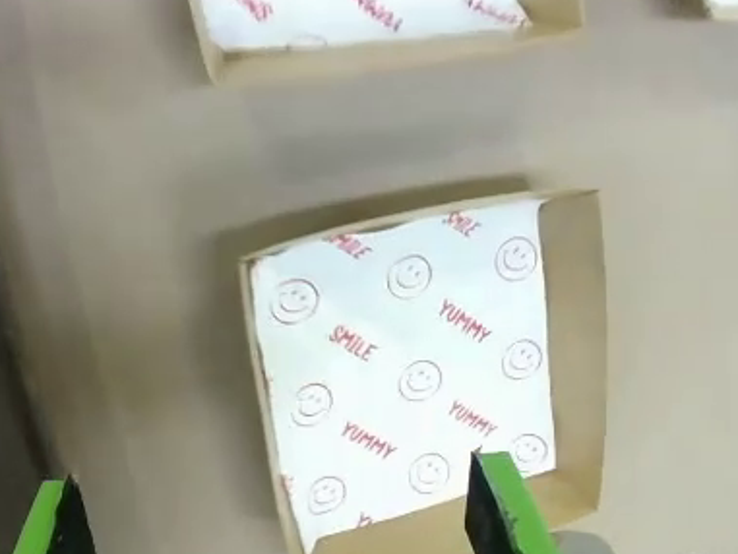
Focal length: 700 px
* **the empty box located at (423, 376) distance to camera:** 277 millimeters
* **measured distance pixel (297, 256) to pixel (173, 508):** 114 millimeters
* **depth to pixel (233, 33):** 223 millimeters
